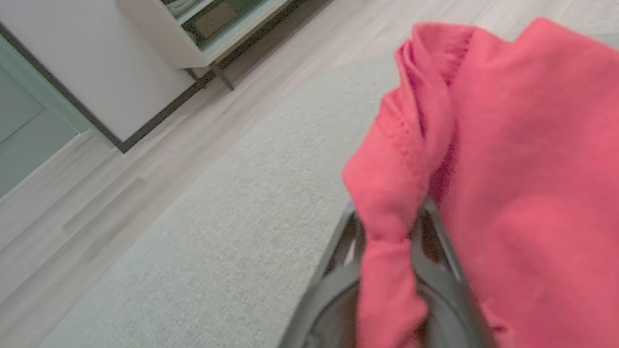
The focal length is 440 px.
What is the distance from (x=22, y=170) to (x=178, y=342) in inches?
102.20

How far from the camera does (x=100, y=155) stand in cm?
230.0

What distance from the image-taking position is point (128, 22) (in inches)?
75.93

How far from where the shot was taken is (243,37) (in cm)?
199.7

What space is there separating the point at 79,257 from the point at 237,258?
144.5 centimetres

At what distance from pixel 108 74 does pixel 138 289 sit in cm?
177.4

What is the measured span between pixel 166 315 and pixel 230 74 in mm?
1940

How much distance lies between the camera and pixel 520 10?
3.594 ft

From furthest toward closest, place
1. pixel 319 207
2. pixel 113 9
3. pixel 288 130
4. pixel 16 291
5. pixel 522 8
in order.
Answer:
pixel 113 9
pixel 16 291
pixel 522 8
pixel 288 130
pixel 319 207

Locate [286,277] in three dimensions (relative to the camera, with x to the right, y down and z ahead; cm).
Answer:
(-1.2, 5.8, 25.5)

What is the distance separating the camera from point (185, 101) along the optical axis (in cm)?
213.0

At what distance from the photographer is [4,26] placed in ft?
5.639

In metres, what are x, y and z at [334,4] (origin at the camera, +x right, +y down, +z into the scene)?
(0.117, -0.789, 2.063)

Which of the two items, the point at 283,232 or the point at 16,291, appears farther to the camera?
the point at 16,291

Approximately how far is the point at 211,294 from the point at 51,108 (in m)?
2.466

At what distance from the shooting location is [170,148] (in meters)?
1.836

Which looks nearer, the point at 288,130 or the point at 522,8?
the point at 288,130

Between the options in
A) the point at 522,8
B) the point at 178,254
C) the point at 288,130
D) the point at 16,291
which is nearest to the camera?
the point at 178,254

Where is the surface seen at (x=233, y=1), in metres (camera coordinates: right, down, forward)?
(-0.336, -0.785, 2.080)

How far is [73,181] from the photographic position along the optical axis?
2.223m

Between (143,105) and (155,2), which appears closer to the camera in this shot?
(155,2)

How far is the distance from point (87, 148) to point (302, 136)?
2448 millimetres

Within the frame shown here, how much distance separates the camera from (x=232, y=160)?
447 mm
